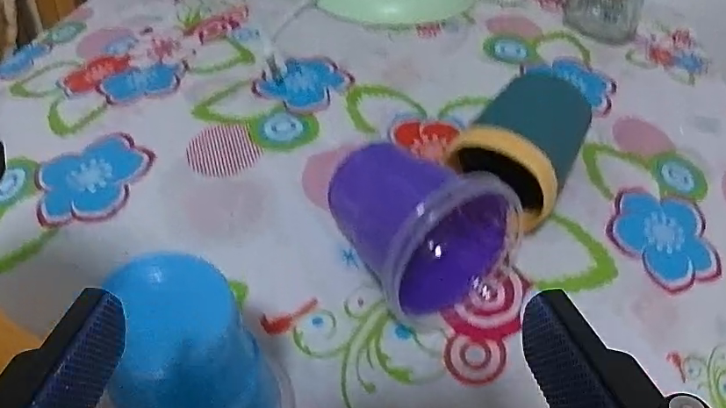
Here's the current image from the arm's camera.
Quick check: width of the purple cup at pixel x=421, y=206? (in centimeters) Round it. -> 7cm
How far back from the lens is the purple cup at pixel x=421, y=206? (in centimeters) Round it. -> 21cm
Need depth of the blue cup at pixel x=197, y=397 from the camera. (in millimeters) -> 159mm
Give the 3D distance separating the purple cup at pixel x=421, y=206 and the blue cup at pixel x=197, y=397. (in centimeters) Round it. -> 11cm
